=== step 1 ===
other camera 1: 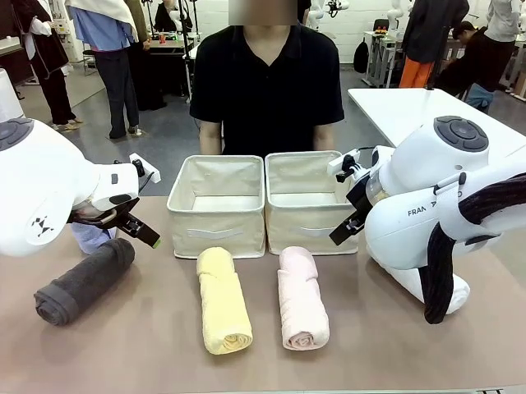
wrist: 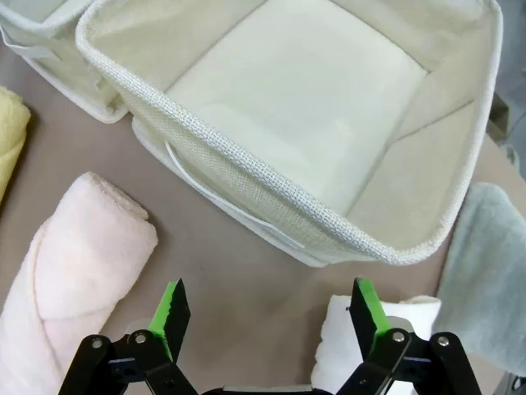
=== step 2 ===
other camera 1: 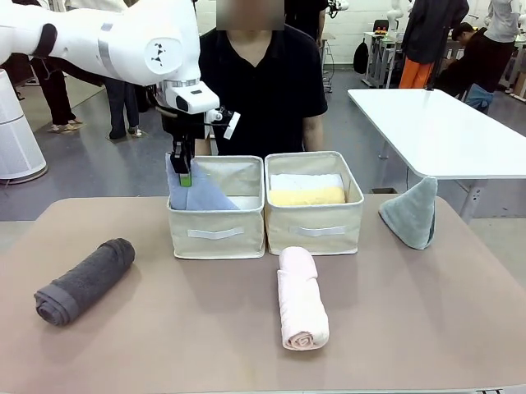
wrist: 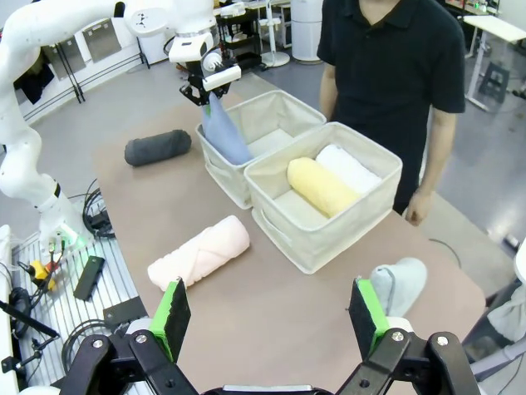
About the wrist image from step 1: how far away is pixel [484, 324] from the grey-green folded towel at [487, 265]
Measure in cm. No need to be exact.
6 cm
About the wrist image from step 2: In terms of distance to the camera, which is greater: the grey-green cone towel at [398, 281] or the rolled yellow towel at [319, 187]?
The rolled yellow towel
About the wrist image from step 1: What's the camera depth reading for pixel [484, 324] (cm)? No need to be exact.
19 cm
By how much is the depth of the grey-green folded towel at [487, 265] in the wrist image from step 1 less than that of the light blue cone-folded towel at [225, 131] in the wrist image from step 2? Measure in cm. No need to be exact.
50 cm
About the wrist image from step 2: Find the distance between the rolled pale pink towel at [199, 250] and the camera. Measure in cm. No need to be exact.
59 cm
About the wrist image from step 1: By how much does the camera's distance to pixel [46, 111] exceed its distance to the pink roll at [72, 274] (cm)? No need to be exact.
8 cm
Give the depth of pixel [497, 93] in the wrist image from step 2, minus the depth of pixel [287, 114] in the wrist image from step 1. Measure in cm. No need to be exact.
227 cm
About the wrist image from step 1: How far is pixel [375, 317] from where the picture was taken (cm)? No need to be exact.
10 cm
